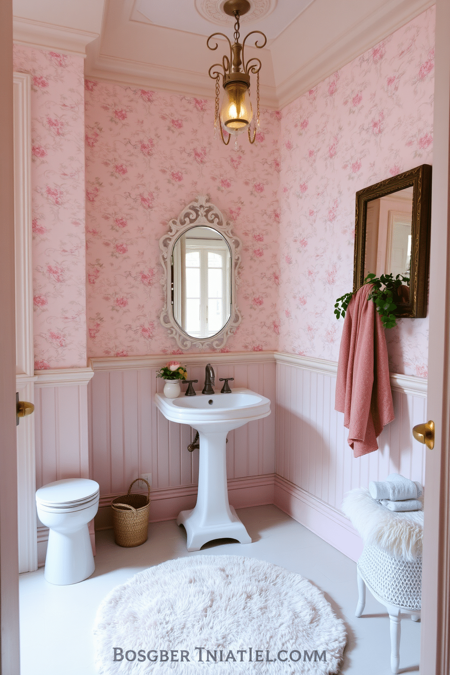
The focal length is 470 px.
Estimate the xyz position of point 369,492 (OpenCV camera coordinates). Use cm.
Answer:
(60, 64, 196)

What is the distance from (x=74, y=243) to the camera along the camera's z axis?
2.50m

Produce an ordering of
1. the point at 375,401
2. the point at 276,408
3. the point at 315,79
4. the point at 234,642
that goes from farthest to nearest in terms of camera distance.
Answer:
1. the point at 276,408
2. the point at 315,79
3. the point at 375,401
4. the point at 234,642

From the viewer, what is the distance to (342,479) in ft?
8.73

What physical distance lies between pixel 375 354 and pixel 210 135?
1813mm

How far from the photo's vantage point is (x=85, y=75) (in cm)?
274

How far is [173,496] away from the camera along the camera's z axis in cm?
310

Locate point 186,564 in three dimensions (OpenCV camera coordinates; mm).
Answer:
(-204, 1189, 2475)

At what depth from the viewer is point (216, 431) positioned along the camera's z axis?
104 inches

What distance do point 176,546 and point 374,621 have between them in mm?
1143

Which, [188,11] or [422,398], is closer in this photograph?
[422,398]

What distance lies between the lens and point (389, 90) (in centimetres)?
225

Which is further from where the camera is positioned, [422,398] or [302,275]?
[302,275]

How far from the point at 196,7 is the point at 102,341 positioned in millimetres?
1899

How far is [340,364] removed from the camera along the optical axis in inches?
94.4

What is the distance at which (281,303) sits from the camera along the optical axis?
10.8 feet

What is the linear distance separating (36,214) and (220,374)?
1.50 meters

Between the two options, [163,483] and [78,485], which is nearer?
[78,485]

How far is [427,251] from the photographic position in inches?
79.2

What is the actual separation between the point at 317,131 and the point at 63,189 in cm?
151

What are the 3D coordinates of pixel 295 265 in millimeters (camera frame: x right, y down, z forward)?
(461, -473, 3102)

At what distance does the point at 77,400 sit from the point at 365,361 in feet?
4.98

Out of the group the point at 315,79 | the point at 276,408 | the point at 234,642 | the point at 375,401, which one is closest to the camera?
the point at 234,642
